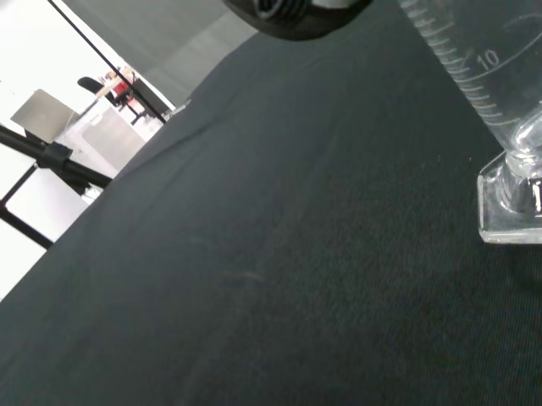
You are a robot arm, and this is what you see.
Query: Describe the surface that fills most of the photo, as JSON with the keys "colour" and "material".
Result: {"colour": "dark grey or black", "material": "fabric"}
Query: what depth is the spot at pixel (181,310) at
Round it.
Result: 0.27 meters
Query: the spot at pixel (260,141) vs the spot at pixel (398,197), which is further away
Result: The spot at pixel (260,141)
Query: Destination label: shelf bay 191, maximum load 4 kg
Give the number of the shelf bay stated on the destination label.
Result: Bay 191
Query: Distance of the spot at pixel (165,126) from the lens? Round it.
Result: 0.79 meters
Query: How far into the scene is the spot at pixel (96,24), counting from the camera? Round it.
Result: 1.38 meters
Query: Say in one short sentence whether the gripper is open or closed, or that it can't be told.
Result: It can't be told from this view.
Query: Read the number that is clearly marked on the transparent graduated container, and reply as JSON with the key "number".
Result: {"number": 10}
